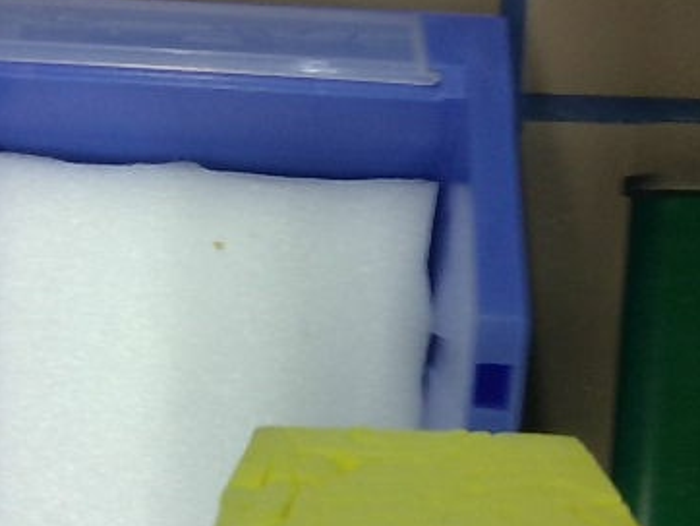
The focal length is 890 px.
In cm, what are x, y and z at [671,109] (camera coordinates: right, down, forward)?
(11.7, -5.6, 32.9)

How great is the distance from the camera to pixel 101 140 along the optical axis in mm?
305

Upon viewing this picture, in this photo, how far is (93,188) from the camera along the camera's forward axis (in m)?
0.307

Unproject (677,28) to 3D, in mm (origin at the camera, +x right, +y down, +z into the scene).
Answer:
(119, -85, 331)

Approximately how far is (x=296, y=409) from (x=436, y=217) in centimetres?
8.0

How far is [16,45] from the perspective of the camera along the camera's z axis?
0.282m

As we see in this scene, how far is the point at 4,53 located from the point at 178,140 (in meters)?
0.059

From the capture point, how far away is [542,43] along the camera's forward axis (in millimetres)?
333

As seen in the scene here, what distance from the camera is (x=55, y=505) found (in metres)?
0.303

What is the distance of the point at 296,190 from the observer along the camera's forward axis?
30.6 cm

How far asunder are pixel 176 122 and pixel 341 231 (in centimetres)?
6.4

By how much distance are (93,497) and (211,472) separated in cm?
4.2

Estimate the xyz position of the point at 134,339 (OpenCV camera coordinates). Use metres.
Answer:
(-0.074, 0.026, 0.305)

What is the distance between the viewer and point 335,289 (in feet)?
0.989

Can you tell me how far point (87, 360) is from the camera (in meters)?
0.305

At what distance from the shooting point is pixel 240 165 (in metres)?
0.311

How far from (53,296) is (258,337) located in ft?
0.236

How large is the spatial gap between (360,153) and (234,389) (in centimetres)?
9.0
